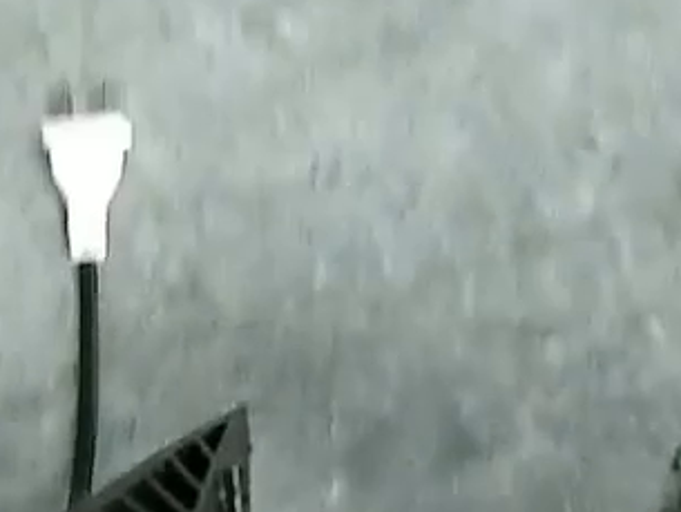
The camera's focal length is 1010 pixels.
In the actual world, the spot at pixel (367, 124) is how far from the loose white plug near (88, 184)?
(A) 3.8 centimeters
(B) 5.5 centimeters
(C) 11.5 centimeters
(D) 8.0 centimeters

(D) 8.0 centimeters

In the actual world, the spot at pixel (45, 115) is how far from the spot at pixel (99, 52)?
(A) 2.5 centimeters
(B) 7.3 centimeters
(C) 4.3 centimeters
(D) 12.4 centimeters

(A) 2.5 centimeters

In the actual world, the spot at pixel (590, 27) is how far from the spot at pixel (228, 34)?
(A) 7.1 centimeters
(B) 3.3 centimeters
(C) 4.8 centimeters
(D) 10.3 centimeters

(D) 10.3 centimeters

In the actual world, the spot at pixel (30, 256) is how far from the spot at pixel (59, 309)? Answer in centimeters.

1.9 centimeters

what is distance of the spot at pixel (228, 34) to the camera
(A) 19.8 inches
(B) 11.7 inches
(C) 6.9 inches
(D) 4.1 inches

(B) 11.7 inches

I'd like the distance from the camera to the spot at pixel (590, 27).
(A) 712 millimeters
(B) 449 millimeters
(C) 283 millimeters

(C) 283 millimeters

